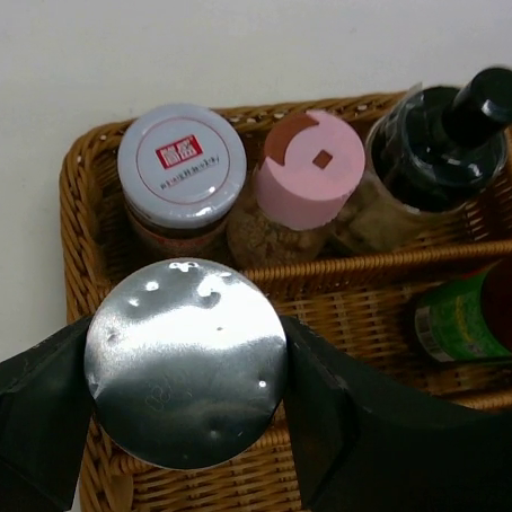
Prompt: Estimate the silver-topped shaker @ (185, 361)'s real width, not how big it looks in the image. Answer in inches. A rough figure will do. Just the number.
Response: 2

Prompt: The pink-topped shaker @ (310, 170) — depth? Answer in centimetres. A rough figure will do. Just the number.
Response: 20

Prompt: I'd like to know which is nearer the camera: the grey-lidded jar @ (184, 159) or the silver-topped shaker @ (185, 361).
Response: silver-topped shaker

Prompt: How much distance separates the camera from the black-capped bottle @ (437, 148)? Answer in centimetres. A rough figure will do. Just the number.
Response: 20

